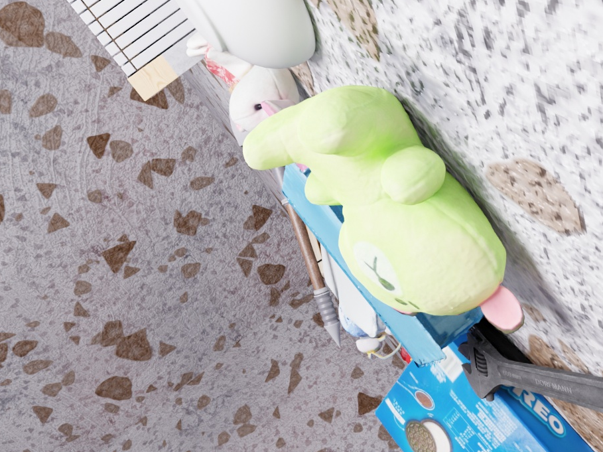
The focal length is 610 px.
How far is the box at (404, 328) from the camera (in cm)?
58.1
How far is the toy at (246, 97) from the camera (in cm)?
65.9
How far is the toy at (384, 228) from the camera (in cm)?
42.8
